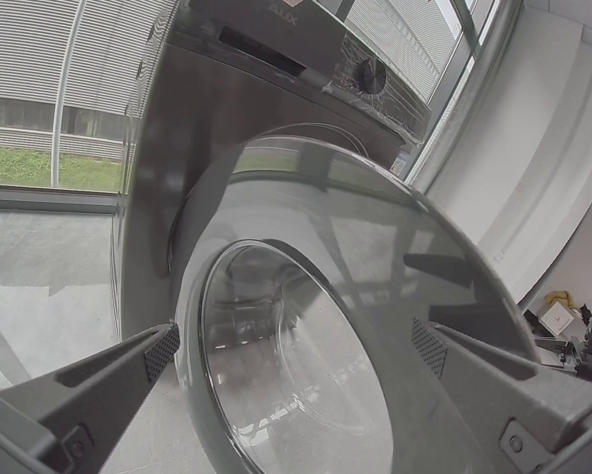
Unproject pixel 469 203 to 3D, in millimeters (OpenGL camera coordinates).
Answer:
(1744, 290, -2191)

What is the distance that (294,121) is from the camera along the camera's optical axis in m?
0.330

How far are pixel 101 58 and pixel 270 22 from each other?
32.05 inches

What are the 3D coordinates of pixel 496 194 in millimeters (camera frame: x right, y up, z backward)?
(1949, 348, -2005)

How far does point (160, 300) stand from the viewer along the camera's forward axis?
418 mm

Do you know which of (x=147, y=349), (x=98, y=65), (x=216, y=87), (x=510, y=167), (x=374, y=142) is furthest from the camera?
(x=510, y=167)

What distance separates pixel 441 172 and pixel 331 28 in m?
2.455

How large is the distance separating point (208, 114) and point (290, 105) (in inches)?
4.50

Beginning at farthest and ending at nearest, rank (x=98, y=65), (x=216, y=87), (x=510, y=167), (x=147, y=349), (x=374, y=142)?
(x=510, y=167) → (x=98, y=65) → (x=374, y=142) → (x=216, y=87) → (x=147, y=349)

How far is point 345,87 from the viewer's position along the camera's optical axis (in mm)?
323

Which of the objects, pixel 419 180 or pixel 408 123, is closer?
pixel 408 123

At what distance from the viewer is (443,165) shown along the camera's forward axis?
2.169 meters

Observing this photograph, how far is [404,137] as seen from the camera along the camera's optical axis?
1.643 feet

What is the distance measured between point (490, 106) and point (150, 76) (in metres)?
2.828

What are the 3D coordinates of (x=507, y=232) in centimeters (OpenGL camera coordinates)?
(216.6, -2.7, -210.1)

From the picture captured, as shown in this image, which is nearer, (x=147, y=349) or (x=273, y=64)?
(x=147, y=349)

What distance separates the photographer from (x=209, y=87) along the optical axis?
236mm

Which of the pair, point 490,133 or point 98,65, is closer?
point 98,65

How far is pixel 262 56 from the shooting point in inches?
9.46

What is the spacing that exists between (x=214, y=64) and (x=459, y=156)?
2.667 metres

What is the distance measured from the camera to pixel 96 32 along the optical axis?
0.498 metres

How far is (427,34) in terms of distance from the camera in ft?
4.161

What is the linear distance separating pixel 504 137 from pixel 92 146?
3.054 m
